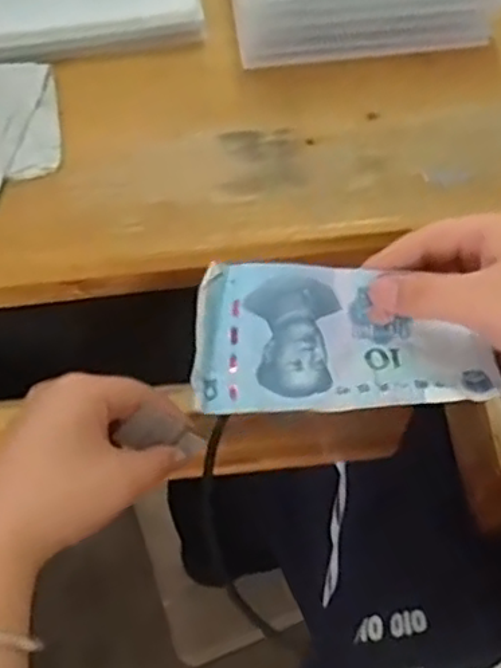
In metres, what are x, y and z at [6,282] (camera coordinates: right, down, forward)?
(-0.130, -0.028, 0.415)

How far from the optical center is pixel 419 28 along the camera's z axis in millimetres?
439

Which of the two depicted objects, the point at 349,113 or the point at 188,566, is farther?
the point at 188,566

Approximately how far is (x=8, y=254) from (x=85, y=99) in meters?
0.105

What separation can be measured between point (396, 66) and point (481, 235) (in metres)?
0.181

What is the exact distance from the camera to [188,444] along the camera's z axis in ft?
1.373

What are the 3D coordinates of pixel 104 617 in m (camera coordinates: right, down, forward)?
(-0.187, 0.364, 1.039)

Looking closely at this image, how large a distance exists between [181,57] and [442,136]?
167mm

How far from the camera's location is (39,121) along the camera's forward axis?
1.451 feet

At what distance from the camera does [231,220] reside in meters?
0.413

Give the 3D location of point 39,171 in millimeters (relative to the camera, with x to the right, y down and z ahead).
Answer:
(-117, -91, 425)

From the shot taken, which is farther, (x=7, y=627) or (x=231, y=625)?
(x=231, y=625)

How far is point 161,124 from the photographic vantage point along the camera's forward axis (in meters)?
0.437

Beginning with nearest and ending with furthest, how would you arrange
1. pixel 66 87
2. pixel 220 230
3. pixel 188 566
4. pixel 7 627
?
pixel 7 627
pixel 220 230
pixel 66 87
pixel 188 566

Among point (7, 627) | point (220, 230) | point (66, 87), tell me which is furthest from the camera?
point (66, 87)

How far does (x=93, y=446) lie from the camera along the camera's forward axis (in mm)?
370

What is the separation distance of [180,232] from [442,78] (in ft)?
0.632

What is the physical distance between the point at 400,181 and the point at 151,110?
151 mm

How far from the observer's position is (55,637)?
1.035 metres

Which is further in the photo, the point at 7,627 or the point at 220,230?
the point at 220,230

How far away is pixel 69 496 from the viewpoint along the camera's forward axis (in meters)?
0.356

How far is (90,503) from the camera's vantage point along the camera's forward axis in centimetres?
36.3

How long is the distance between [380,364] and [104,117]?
22.4cm
